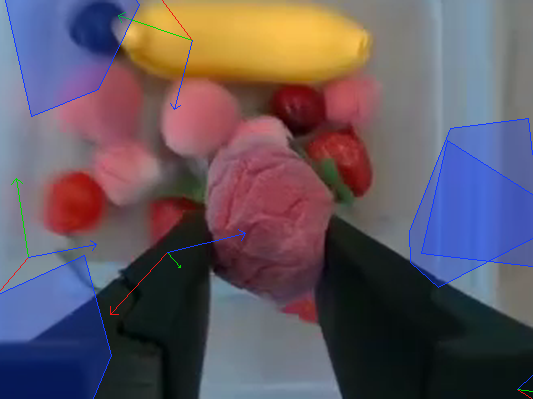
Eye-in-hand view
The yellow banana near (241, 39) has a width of 31mm.
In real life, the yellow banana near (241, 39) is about 101mm long.
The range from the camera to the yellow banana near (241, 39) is 203mm.
